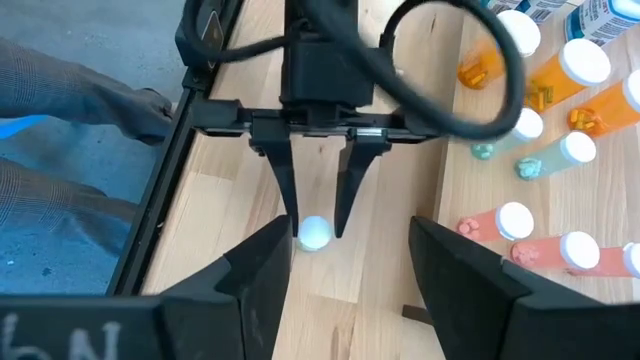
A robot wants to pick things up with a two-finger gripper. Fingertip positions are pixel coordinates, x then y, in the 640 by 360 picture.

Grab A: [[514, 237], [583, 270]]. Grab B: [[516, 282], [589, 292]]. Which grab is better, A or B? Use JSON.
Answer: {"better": "A", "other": "slips"}

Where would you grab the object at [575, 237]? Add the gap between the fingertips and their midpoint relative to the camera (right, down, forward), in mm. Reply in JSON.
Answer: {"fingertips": [[541, 223], [557, 285]], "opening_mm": 50, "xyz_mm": [191, 60, 265]}

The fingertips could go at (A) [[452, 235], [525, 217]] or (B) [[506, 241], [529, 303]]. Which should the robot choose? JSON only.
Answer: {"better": "A", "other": "finger_hits_object"}

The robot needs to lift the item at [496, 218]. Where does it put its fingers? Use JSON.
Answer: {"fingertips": [[480, 197], [500, 256]]}

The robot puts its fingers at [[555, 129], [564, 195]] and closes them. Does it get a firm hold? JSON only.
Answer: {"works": true}

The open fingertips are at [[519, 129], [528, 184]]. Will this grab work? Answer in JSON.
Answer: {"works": false, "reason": "slips"}

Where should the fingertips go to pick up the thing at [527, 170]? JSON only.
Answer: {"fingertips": [[536, 135], [564, 184]]}

